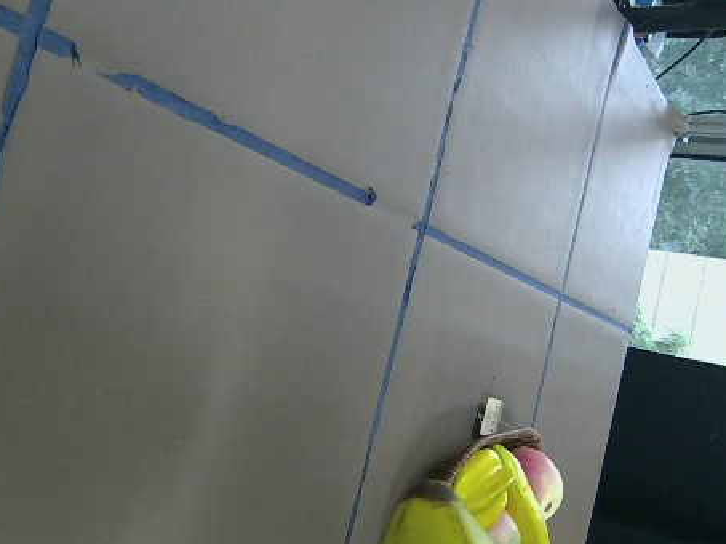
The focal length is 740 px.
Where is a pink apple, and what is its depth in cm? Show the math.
Position in the image: (544, 477)
Edges: (528, 446), (558, 507)
Span in the image = sqrt((558 - 528)**2 + (507 - 446)**2) = 68 px
Real span ~ 7.5 cm
Distance from the camera = focal length * real span / span in the image = 740 * 7.5 / 68 = 81.6 cm
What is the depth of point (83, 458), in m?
0.409
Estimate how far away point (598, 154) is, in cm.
105.3
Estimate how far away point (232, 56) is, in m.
0.455
